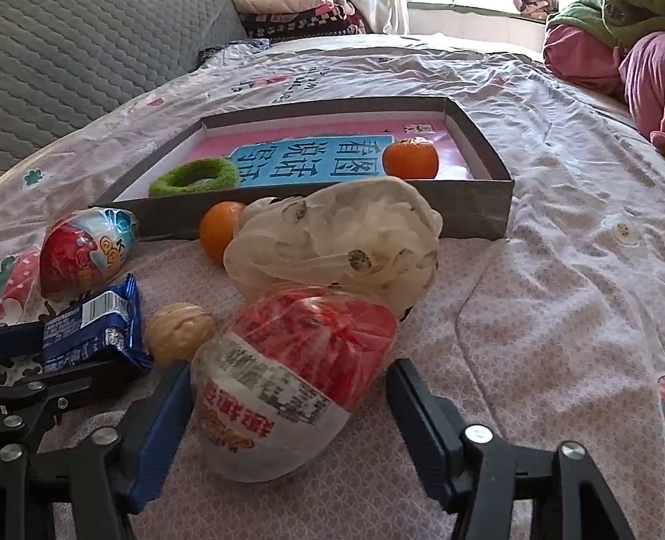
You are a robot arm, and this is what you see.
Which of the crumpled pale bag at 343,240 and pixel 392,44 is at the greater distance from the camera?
Pixel 392,44.

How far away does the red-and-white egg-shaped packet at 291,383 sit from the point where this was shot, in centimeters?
Estimated at 9.1 cm.

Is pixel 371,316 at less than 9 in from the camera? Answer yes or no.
Yes.

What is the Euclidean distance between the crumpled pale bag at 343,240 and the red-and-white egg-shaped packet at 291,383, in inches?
Best guess: 1.8 in.

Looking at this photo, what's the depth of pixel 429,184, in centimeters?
18.4 cm, roughly.

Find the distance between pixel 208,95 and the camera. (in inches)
Close to 22.1 in.

